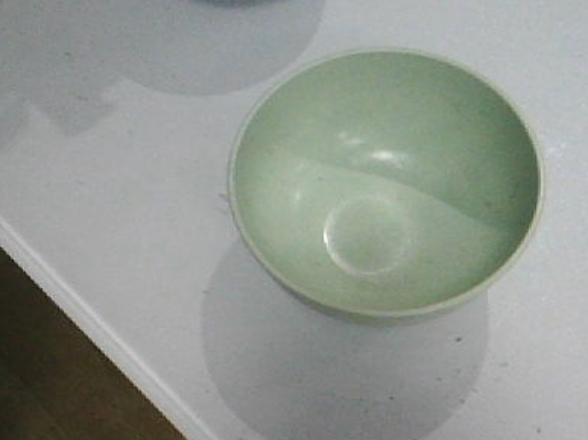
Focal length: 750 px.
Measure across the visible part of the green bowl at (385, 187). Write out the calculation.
Real size ~ 12.8 cm
Edge pixels: (230, 185), (540, 185)
Size in pixels = 540 - 230 = 310 px
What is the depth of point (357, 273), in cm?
35.2
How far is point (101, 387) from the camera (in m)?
1.176
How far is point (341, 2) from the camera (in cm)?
43.5
